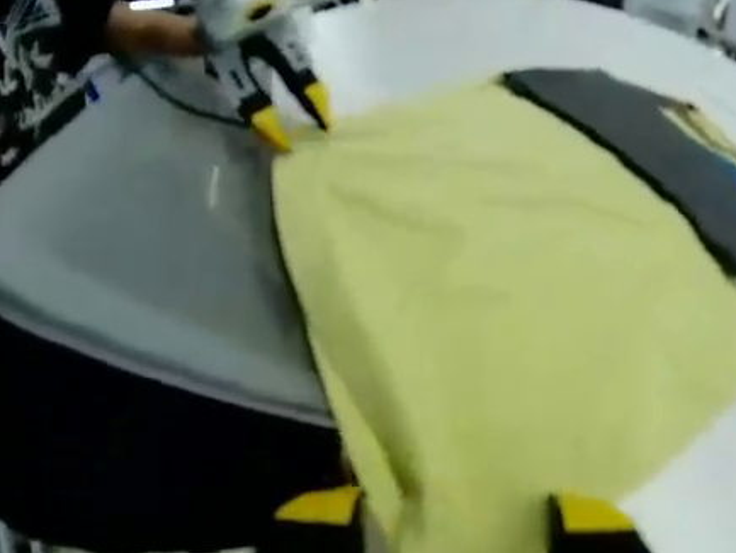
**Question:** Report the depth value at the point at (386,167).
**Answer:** 9.7 inches, roughly.

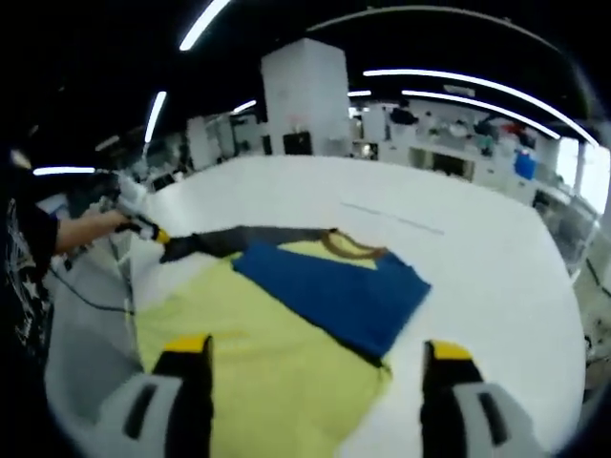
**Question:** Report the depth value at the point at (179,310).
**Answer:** 10.7 inches, roughly.

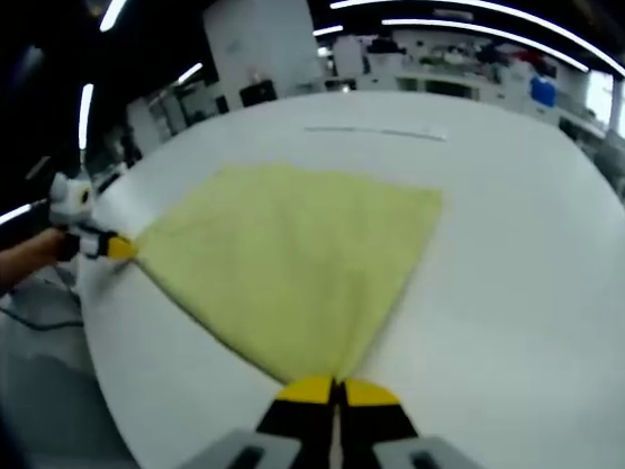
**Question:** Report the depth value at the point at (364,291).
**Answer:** 6.0 inches, roughly.

